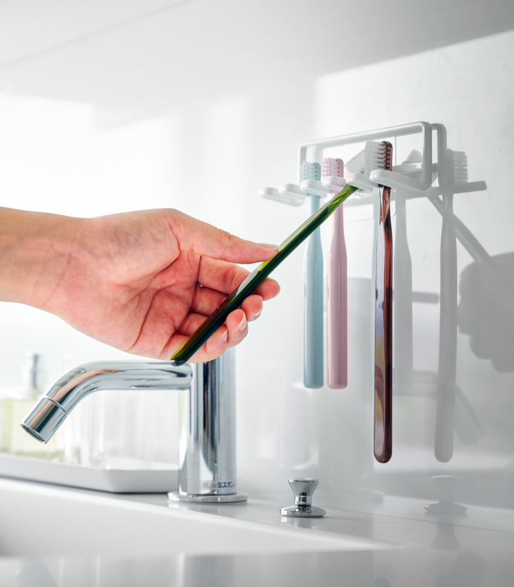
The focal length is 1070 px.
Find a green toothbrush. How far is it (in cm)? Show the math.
Position in the image: (257, 278)
Endpoints: (172, 361), (354, 186)
Apparent size = √((354 - 172)² + (361 - 186)²) = 252 px
True size ≈ 14.4 cm
Depth = focal length · true size / apparent size = 1070 · 14.4 / 252 = 61.1 cm
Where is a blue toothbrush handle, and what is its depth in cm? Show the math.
Position in the image: (312, 313)
Endpoints: (312, 198), (312, 387)
Apparent size = 387 - 198 = 189 px
True size ≈ 12.4 cm
Depth = focal length · true size / apparent size = 1070 · 12.4 / 189 = 70.2 cm
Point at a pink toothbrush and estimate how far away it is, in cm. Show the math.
Position in the image: (336, 286)
Endpoints: (335, 159), (338, 388)
Apparent size = √((338 - 335)² + (388 - 159)²) = 229 px
True size ≈ 14.9 cm
Depth = focal length · true size / apparent size = 1070 · 14.9 / 229 = 69.6 cm
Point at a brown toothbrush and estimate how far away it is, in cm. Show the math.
Position in the image: (385, 317)
Endpoints: (382, 461), (385, 141)
Apparent size = √((385 - 382)² + (461 - 141)²) = 320 px
True size ≈ 19.3 cm
Depth = focal length · true size / apparent size = 1070 · 19.3 / 320 = 64.5 cm
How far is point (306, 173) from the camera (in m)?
0.718
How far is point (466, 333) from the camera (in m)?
0.675
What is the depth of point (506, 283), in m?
0.661
